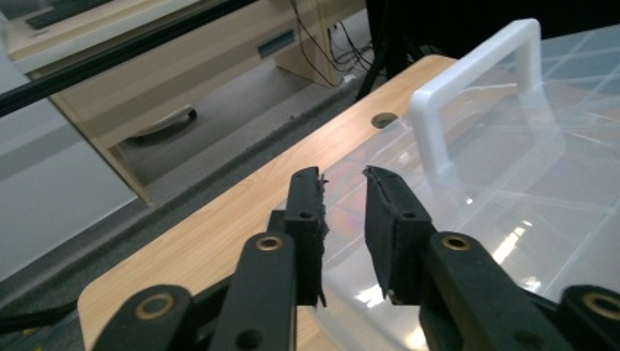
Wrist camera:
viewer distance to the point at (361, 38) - 2066 mm
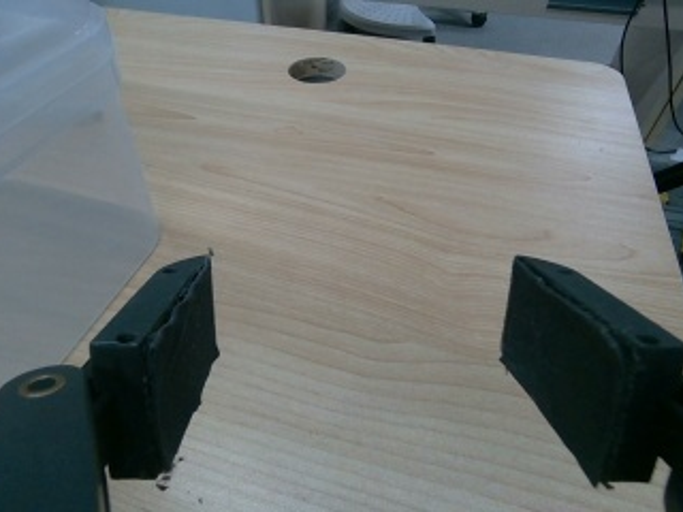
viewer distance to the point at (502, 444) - 178 mm
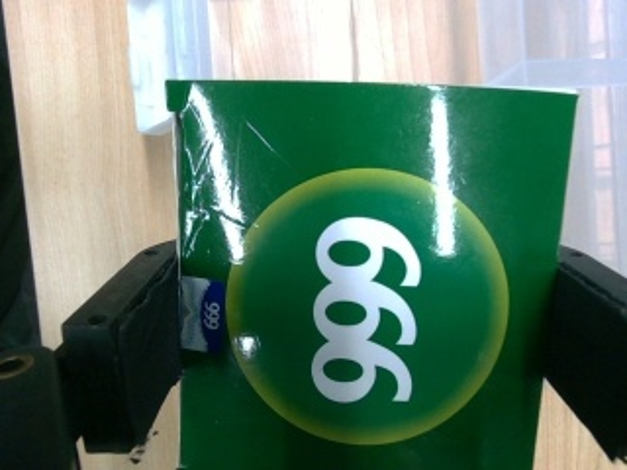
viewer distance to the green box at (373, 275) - 82 mm
